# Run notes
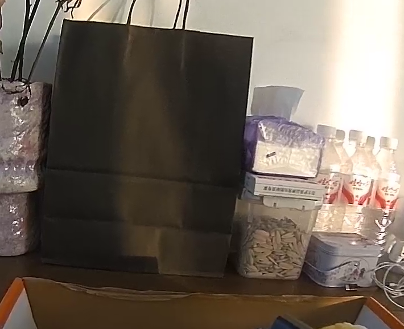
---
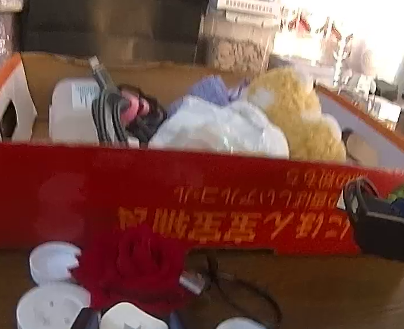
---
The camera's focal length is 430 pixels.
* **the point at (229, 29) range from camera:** 643 millimetres
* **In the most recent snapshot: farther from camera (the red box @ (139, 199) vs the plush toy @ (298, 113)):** the plush toy
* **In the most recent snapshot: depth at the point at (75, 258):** 217 millimetres
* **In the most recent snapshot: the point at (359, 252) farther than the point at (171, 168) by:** 71 millimetres
